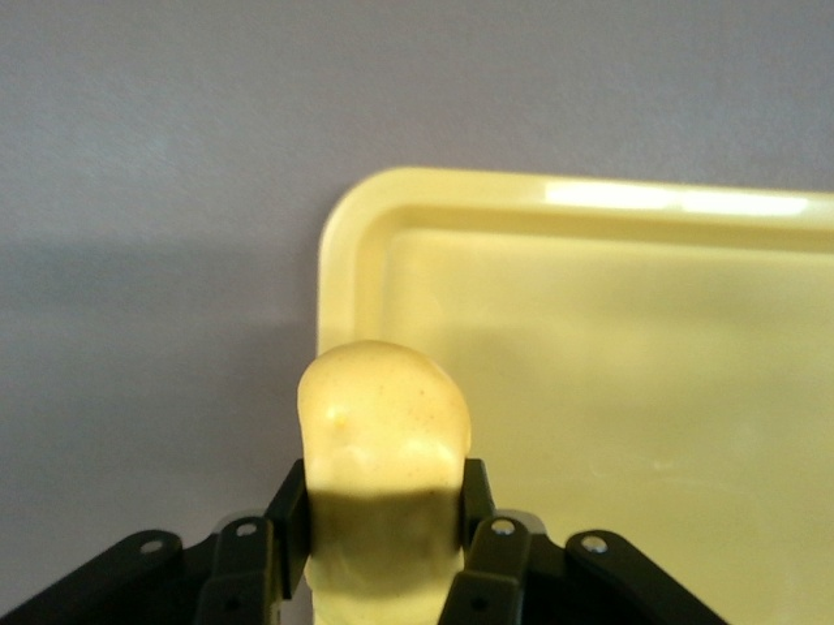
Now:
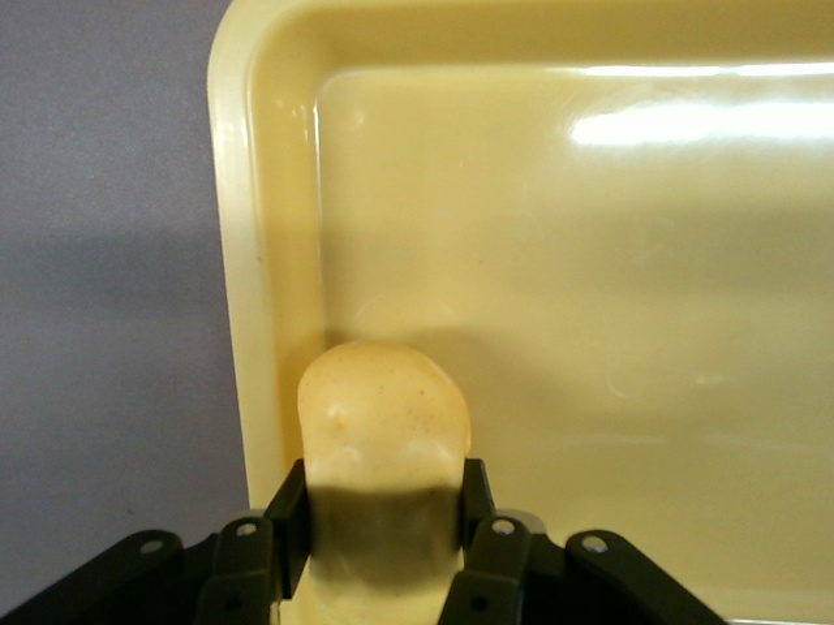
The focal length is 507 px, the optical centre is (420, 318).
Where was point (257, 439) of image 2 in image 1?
hidden
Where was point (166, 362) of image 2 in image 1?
[242, 439]
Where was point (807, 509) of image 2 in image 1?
[734, 565]
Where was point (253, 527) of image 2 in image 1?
on the gripper
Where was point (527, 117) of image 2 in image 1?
[546, 272]
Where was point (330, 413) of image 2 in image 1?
moved
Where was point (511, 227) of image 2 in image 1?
[530, 349]
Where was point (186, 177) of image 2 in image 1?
[277, 295]
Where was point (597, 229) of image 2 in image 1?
[592, 355]
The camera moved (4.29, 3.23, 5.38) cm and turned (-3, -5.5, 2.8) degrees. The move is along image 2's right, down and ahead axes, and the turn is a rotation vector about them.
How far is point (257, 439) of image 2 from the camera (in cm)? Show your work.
In image 1: hidden, so can't triangulate
Depth ≈ 19.0 cm
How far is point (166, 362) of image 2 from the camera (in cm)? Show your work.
In image 1: (242, 439)
Lens distortion: small
With the camera's turn undone = (242, 439) rotated by (3, 5.5, -2.8) degrees = (302, 415)
Shift in x = 302 - 166 = 136 px
Pixels from centre = 302 - 420 = -118 px
Depth = (focal length * move right - pixels from centre * move ahead) / shift = (507 * 4.29 - (-118) * 5.38) / 136 = (2175.03 - (-634.84)) / 136 = 2809.87 / 136 = 20.7 cm
